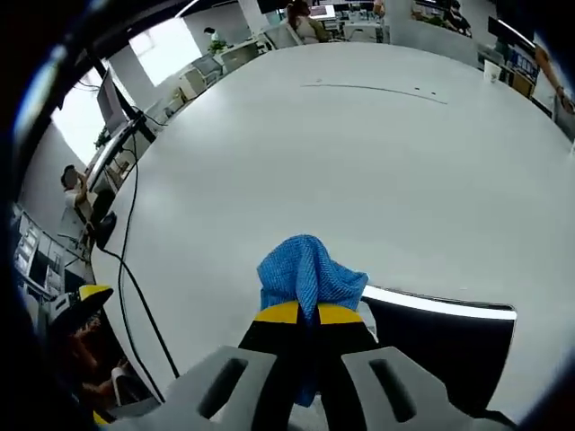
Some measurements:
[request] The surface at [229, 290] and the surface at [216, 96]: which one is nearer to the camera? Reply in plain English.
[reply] the surface at [229, 290]
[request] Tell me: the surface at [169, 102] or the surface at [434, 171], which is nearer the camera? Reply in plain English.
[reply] The surface at [434, 171], I think.
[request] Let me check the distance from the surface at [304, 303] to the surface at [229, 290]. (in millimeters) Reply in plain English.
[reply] Roughly 90 millimetres.
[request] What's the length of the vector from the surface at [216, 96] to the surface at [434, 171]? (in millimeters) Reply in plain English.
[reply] Close to 603 millimetres.
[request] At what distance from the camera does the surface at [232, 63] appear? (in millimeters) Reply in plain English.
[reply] That's 2279 millimetres.
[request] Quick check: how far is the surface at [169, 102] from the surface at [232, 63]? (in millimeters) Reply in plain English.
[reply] About 1950 millimetres, straight-line.
